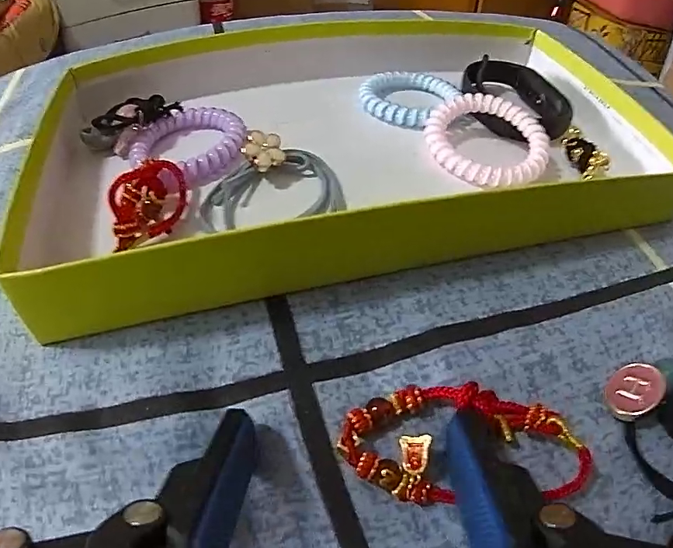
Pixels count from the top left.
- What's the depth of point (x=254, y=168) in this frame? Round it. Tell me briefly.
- Point (x=254, y=168) has a depth from the camera of 7in.
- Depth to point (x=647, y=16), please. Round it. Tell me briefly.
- Measured from the camera, point (x=647, y=16) is 30in away.
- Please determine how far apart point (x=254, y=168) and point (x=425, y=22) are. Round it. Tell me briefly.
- The vector from point (x=254, y=168) to point (x=425, y=22) has a length of 6in.
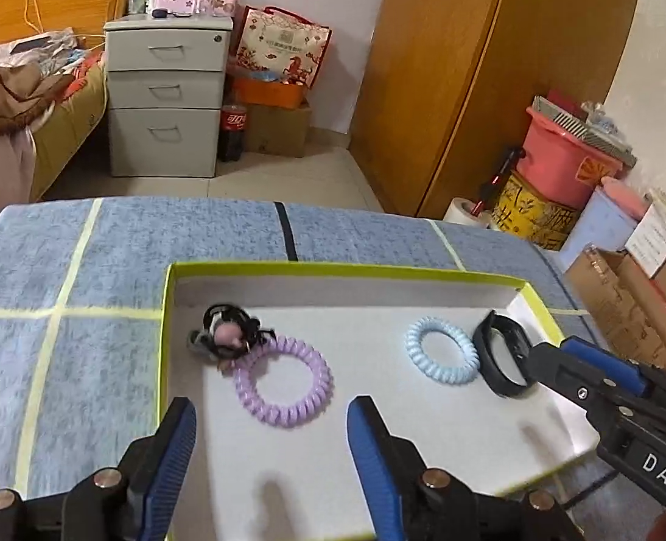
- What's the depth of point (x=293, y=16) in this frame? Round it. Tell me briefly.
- Point (x=293, y=16) has a depth from the camera of 49in.
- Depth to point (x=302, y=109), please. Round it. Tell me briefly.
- Measured from the camera, point (x=302, y=109) is 56in away.
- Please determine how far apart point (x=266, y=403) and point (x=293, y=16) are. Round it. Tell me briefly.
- The vector from point (x=266, y=403) to point (x=293, y=16) has a length of 61in.
